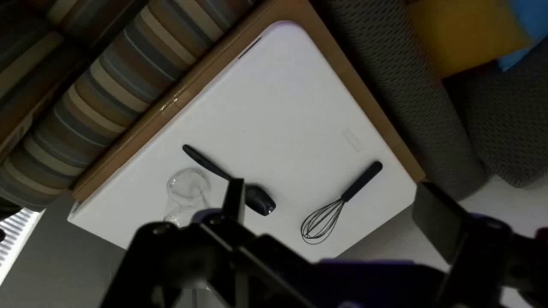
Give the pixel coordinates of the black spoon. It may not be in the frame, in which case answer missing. (257, 199)
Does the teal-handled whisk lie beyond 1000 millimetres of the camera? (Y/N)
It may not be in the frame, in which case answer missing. missing
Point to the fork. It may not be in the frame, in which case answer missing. missing
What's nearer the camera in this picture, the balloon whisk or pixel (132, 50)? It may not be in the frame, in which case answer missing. Pixel (132, 50).
